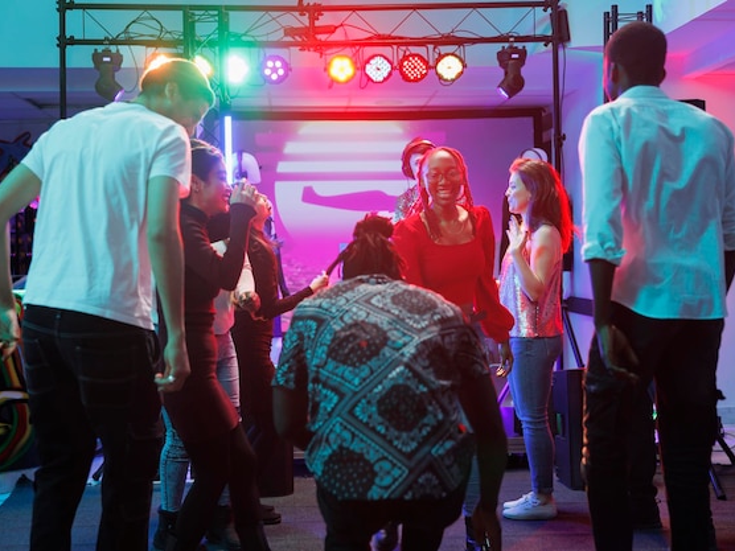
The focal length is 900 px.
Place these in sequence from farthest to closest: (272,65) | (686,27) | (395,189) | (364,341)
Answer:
(395,189) > (272,65) > (686,27) > (364,341)

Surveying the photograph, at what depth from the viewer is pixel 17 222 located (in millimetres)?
10053

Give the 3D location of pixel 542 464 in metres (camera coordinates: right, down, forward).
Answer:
(0.74, 0.80, 3.81)

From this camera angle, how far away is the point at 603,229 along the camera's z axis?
2.14m

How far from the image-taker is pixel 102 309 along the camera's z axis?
219 centimetres

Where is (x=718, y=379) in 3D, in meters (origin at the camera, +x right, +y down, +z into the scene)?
(2.62, 0.78, 6.74)

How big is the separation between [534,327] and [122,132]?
2.04 metres

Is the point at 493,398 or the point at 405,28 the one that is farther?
the point at 405,28

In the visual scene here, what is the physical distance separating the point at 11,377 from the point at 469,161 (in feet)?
19.7

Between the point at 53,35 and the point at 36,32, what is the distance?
0.43 ft

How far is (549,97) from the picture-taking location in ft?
29.7

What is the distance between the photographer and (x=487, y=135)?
379 inches

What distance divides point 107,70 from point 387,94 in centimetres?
294

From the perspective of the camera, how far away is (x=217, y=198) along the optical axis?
2.83m

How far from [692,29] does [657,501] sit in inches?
130

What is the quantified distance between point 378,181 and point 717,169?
7.29m

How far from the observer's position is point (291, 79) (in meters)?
8.13

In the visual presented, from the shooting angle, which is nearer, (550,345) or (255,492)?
(255,492)

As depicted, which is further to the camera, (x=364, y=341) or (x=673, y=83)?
(x=673, y=83)

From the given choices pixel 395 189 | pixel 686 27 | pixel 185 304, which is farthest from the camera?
pixel 395 189

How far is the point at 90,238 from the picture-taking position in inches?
87.7

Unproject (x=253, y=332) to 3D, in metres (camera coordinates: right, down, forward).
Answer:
(-0.48, 0.24, 3.79)

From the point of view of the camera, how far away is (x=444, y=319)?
1.94 metres
